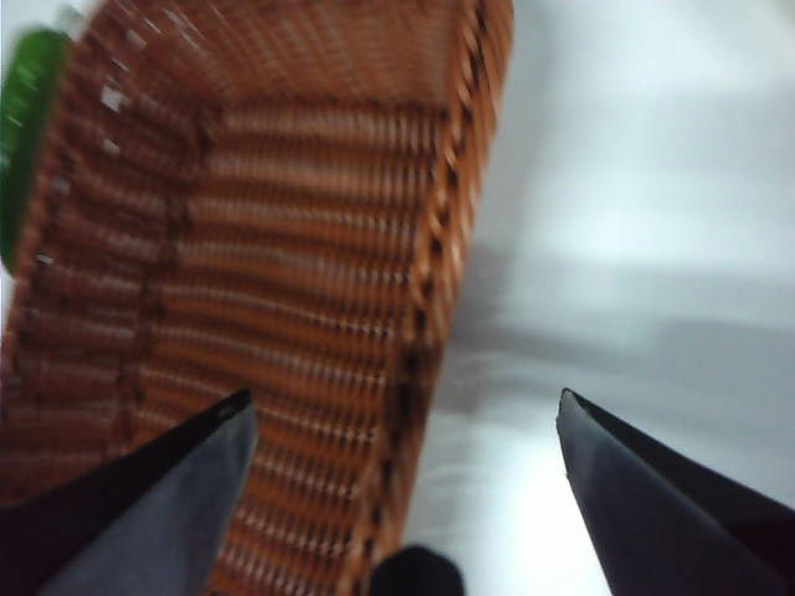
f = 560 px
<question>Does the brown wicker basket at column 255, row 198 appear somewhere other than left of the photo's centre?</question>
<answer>no</answer>
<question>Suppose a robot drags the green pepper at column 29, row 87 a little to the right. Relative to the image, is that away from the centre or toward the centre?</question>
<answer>toward the centre</answer>
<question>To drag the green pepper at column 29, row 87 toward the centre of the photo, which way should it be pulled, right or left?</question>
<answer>right</answer>
